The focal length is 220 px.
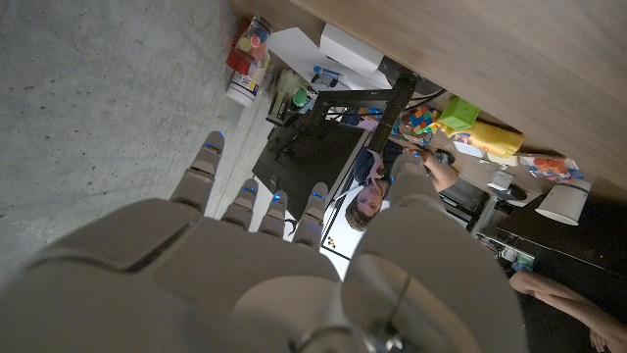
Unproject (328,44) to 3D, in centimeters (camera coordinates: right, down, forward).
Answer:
(4.3, -28.0, 47.9)

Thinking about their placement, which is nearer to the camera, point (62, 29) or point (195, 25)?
point (62, 29)

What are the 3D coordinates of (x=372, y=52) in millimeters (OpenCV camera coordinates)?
(136, -255, 464)

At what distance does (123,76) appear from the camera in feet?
1.419

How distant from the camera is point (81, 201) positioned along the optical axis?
459mm

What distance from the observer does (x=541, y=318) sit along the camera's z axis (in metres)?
1.215

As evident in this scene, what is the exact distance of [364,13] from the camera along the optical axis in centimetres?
35.2

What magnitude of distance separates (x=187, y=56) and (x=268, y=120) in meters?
0.435

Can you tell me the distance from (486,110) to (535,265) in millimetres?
1467

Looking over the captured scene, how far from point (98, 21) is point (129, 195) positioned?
39.6cm

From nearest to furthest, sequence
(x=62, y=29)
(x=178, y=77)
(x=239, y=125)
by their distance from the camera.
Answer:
(x=62, y=29)
(x=178, y=77)
(x=239, y=125)

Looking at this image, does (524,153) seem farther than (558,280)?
No

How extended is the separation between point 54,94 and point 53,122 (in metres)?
0.043

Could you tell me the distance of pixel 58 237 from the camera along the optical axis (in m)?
0.443

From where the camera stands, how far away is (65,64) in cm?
33.2

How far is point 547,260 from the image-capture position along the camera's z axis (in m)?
1.263

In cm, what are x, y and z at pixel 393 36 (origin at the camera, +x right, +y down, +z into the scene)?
(14.4, -23.0, 37.3)

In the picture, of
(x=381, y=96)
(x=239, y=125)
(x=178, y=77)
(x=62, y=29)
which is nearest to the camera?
(x=62, y=29)

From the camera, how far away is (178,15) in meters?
0.494

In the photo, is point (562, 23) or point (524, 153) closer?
point (562, 23)

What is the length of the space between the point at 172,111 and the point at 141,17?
0.779 ft

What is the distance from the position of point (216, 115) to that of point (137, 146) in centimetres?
37.1

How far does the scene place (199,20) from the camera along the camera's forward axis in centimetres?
56.4
